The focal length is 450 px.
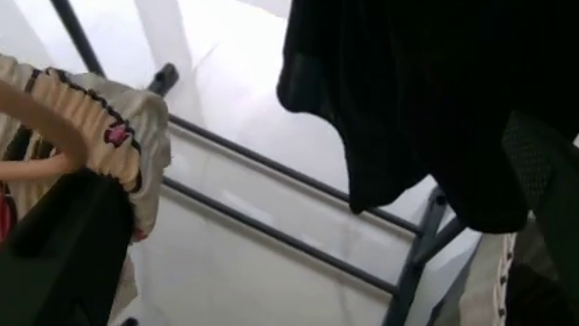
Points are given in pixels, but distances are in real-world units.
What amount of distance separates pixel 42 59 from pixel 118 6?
29.7 centimetres

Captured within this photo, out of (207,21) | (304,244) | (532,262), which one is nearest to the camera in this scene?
(532,262)

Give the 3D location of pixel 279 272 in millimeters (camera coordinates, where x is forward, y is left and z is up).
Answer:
(1018, 22, -240)

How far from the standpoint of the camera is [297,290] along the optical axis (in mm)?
1003

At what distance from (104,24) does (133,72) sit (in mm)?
221

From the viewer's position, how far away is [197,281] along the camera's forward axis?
3.270 feet

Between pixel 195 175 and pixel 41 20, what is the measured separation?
0.798 metres

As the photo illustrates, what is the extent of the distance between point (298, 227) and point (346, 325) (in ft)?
0.780

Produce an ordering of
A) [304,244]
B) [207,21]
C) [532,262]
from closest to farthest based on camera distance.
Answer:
[532,262], [304,244], [207,21]

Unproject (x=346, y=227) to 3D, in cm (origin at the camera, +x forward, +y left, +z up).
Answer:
(108.1, -13.5, -15.1)

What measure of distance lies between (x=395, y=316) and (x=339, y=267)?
0.156m

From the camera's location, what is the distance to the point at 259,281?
100.6cm

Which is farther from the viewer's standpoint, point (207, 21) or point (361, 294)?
point (207, 21)

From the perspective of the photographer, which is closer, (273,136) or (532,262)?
(532,262)

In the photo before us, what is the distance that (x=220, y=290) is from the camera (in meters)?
0.992

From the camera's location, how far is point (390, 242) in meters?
1.068

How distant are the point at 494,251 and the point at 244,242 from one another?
1.934 feet

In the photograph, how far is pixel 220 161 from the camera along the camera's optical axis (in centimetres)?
114.7

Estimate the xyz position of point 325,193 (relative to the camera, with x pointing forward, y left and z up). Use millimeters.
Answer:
(1119, -89, -74)

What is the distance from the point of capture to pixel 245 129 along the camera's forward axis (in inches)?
47.90

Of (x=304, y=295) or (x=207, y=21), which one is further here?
(x=207, y=21)

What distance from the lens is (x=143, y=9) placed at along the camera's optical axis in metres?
1.463

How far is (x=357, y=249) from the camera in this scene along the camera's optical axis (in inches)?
41.59
